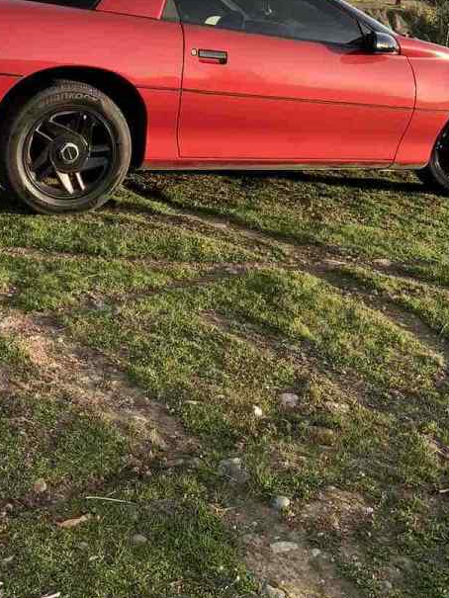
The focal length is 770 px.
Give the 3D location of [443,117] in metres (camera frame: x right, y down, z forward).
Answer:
(1.49, -1.24, 5.24)

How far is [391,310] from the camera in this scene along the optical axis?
12.2 ft

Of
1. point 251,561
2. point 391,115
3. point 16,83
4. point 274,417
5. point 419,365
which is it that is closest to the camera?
point 251,561

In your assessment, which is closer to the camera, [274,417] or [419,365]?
[274,417]

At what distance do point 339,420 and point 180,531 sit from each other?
32.7 inches

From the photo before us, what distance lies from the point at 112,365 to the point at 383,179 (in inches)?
144

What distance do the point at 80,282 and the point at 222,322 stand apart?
691 millimetres

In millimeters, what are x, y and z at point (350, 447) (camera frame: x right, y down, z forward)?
(405, 472, 2638)

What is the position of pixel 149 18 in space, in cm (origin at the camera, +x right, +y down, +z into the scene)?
(-42, -159, 421)

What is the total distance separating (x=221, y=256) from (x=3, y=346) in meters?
1.45

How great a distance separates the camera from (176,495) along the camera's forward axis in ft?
7.48

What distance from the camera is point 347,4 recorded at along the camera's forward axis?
16.0ft

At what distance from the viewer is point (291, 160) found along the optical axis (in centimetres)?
480

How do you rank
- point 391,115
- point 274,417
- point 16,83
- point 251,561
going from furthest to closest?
point 391,115, point 16,83, point 274,417, point 251,561

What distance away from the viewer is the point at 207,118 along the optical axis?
4.42 metres

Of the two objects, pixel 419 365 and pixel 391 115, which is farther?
pixel 391 115

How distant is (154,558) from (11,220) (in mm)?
2543

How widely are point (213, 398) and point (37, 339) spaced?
743 mm

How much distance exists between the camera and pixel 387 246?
14.8 ft

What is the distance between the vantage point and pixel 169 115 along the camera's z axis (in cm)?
432

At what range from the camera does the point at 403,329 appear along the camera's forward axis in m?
3.53

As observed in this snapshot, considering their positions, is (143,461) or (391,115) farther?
(391,115)

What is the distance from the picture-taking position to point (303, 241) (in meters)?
4.44
